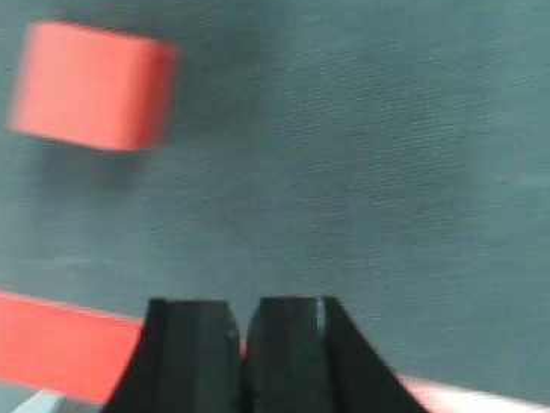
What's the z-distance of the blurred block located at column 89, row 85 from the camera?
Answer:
roughly 0.223 m
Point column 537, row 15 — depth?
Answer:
roughly 0.237 m
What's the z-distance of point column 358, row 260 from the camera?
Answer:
roughly 0.250 m
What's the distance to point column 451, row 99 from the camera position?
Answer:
roughly 0.242 m
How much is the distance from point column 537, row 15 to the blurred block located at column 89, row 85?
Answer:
roughly 0.141 m
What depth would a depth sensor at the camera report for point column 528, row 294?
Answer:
roughly 0.246 m
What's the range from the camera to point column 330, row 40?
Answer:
roughly 0.244 m
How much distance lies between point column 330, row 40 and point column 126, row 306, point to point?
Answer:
roughly 0.114 m
